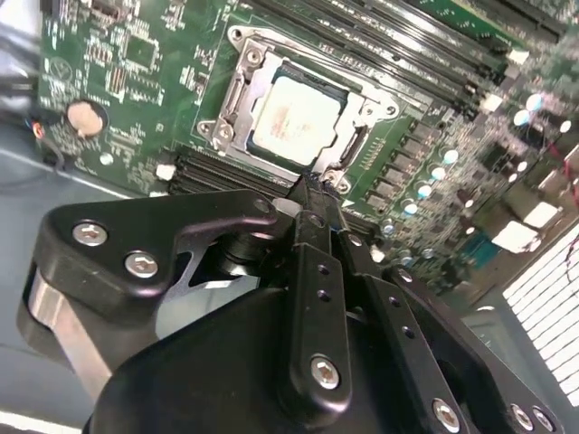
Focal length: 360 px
farther from lens, the point at x=78, y=315 or the point at x=205, y=176	point at x=205, y=176
farther from lens, the point at x=313, y=93 or the point at x=70, y=281	point at x=313, y=93
farther from lens, the cpu cover @ x=237, y=108 or the point at x=124, y=299	cpu cover @ x=237, y=108
farther from lens, the point at x=147, y=108 or the point at x=262, y=390	point at x=147, y=108
3D dist the cpu cover @ x=237, y=108 to the point at x=262, y=390 (cm)	16.8
distance between the point at x=313, y=93 and the point at x=124, y=299 (cm)	15.8
Distance (the point at x=147, y=108, the point at x=205, y=176) (cm)	5.3
